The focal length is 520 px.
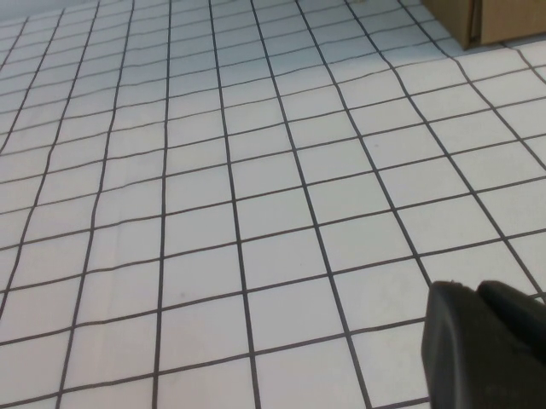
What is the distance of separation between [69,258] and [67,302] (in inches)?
1.41

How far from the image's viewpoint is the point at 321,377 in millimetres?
239

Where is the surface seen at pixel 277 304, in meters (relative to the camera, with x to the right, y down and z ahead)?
(0.005, 0.049, 0.273)

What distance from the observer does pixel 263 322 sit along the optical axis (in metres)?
0.266

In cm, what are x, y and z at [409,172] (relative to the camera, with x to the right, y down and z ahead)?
(9.1, -2.5, 33.4)

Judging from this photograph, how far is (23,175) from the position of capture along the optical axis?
402 millimetres

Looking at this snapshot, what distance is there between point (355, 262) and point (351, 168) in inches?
3.29

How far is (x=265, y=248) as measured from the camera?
0.305m

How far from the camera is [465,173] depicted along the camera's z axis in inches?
12.80

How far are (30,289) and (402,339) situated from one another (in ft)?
0.708

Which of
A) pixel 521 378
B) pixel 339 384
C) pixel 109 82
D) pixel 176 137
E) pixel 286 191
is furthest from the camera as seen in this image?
pixel 109 82

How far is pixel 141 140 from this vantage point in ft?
1.355

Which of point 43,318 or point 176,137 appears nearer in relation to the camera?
point 43,318

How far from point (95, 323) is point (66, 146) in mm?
194

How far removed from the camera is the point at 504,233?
11.23 inches

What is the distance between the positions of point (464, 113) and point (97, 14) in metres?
0.471

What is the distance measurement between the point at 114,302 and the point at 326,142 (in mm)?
182

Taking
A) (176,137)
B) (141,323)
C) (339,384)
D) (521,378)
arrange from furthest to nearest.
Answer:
1. (176,137)
2. (141,323)
3. (339,384)
4. (521,378)

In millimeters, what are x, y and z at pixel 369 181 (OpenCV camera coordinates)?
(66, -20, 334)

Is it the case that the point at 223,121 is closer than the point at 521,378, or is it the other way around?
the point at 521,378

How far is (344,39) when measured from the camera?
0.485m

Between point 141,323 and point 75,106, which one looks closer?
point 141,323

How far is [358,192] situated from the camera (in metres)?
0.327
